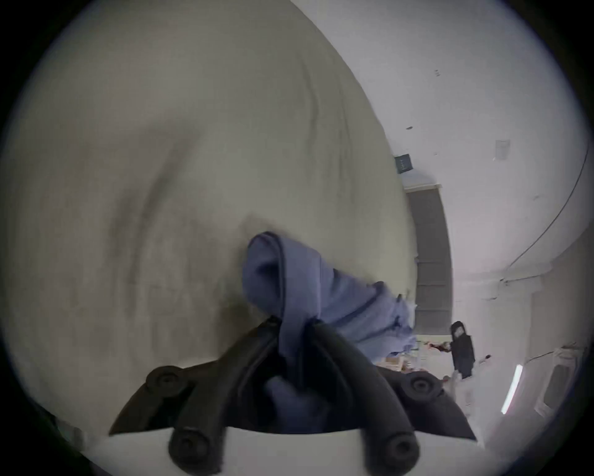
Q1. Can you see whether the surface at [410, 195] or the surface at [384, 132] is farther from the camera?
A1. The surface at [410, 195].

Q2. Can you see whether the surface at [405, 173] or the surface at [385, 139] is farther from the camera?
A2. The surface at [405, 173].

Q3. Can you see whether the surface at [404, 209] or the surface at [412, 156] is farther from the camera?
A3. The surface at [412, 156].

Q4. Distance, the surface at [404, 209] to the surface at [412, 156]? Answer in millimeters.
A4. 519 mm.

Q5. How far is the surface at [388, 98] from me, looking through this camera? Answer in millimeters.
A5. 715 mm.

Q6. So how far is the surface at [410, 195] from the surface at [405, 173]? Answer in millimeters.
A6. 191 mm.

Q7. What's the as-the-crow-flies distance from the surface at [388, 98] to the surface at [385, 139]? Answer in millimeters.
A7. 269 mm.

